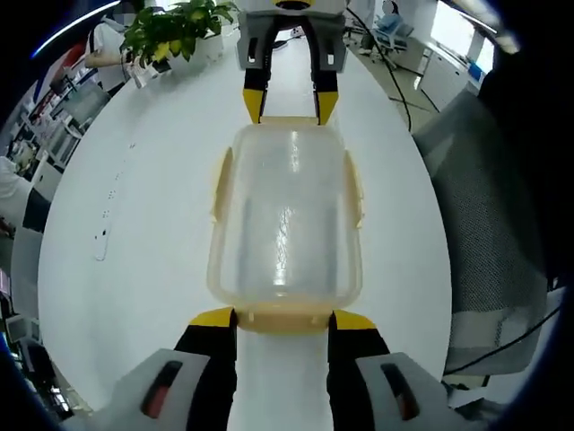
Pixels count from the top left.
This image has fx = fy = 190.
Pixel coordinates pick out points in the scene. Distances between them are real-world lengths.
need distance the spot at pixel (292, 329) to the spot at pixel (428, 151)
Approx. 15.1 inches.
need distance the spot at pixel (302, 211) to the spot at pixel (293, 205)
Approx. 0.4 inches.
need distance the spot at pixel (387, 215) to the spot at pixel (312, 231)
Approx. 4.9 inches.
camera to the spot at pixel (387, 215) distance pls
Approx. 9.1 inches.
